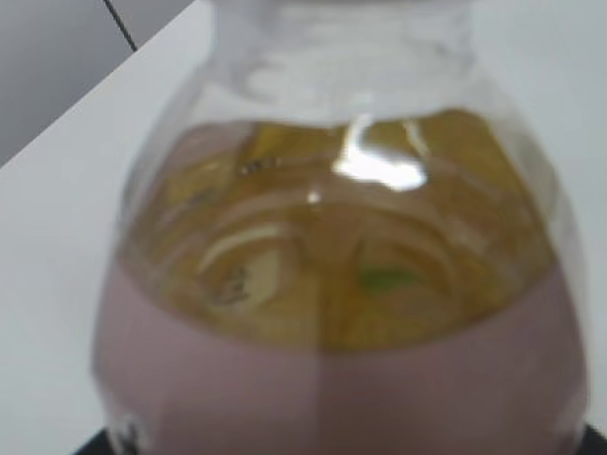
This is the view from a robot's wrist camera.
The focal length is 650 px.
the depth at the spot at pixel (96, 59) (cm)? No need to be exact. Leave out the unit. 58
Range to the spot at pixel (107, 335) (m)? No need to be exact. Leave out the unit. 0.33
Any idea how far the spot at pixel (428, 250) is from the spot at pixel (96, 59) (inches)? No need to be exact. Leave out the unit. 15
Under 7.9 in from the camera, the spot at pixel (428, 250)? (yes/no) No.
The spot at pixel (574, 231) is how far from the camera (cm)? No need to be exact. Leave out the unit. 29
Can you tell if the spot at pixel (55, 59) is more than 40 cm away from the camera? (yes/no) Yes.
